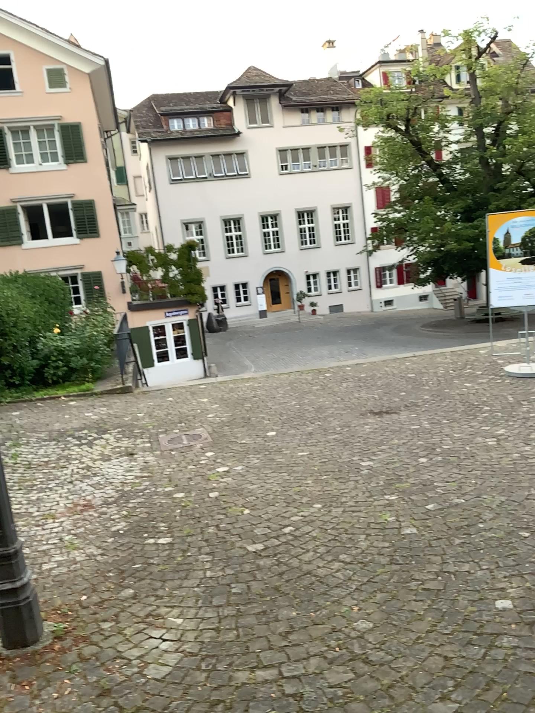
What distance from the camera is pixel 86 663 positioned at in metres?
2.68

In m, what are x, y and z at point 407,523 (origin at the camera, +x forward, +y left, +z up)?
(3.82, -0.89, -1.09)

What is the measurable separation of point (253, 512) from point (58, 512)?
165 centimetres

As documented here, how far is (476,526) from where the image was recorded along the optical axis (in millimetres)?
3643

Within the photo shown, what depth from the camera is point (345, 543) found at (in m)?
3.65

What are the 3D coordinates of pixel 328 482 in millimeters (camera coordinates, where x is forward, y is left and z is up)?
(4801, -486, -1028)

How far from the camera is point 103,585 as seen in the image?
3.43 m

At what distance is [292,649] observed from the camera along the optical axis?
2.64 m

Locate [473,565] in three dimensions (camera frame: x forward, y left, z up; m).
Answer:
(3.17, -1.09, -1.13)

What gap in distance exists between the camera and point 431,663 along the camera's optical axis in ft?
7.99

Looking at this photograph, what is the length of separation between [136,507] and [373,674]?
2.73m

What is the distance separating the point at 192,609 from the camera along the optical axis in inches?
120

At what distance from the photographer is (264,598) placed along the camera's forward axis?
3094 mm

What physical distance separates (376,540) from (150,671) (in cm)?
160

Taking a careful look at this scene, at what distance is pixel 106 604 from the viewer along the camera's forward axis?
3191 mm
